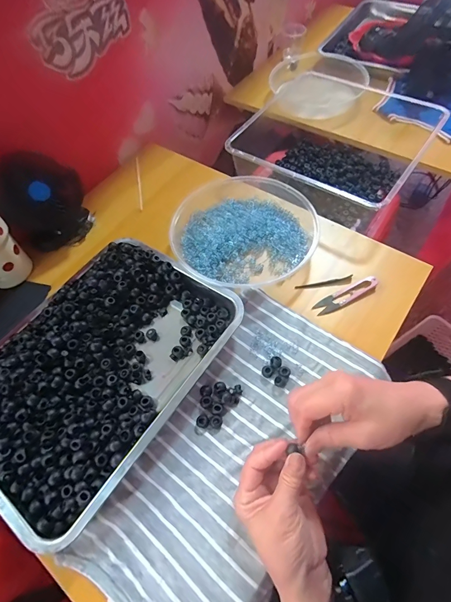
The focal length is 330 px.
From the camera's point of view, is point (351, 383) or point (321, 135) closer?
point (351, 383)

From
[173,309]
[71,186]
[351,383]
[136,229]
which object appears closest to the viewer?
[351,383]

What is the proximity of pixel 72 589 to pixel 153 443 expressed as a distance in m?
0.153

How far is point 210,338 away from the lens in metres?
0.438

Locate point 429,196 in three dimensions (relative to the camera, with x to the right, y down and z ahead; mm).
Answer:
(766, -391, 1226)

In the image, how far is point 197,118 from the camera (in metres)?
0.793

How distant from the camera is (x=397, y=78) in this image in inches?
30.66

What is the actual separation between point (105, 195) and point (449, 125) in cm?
73.1

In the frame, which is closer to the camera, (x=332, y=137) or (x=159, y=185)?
(x=159, y=185)

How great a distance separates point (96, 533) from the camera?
35.2 cm

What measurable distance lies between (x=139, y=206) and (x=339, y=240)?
35.9 centimetres

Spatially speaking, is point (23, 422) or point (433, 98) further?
point (433, 98)

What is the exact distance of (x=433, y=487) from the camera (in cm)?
37.7

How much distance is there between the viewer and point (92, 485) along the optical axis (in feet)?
1.144

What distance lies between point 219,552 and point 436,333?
85.7 cm

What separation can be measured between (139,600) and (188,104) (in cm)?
86.6

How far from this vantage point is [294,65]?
86.9 centimetres

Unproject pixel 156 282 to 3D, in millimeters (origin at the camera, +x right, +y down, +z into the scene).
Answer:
(-102, -28, 481)

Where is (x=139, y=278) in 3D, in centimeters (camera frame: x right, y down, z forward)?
(-12.3, -3.2, 46.8)

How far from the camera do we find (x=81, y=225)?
1.869 ft

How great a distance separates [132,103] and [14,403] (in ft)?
1.875

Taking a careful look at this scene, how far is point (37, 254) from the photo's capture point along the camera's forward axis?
0.552 m

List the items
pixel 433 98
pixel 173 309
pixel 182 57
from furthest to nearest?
1. pixel 433 98
2. pixel 182 57
3. pixel 173 309
